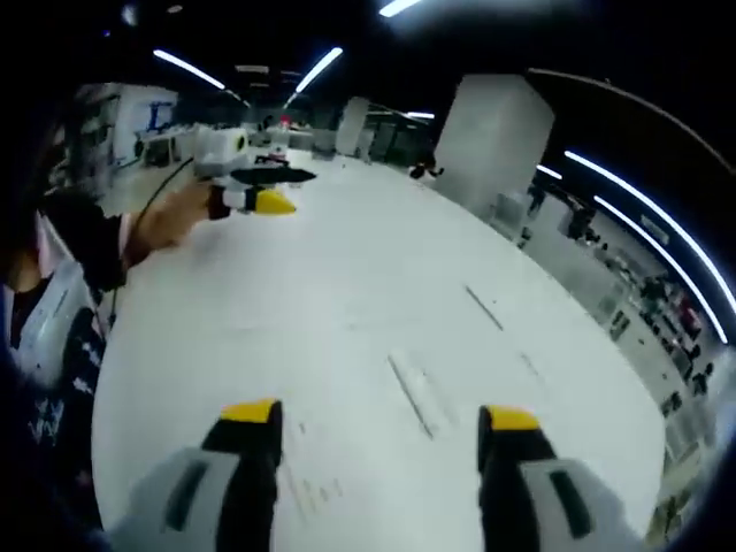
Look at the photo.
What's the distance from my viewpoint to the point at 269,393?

about 18.6cm

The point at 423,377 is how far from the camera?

about 24.8cm

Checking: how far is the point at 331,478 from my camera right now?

about 14.3cm

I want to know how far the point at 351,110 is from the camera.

about 417.8cm

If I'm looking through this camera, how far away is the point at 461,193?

about 267.3cm

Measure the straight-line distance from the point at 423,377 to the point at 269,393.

about 15.8cm

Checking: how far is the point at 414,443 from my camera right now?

about 18.5cm

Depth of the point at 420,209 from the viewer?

about 78.7cm

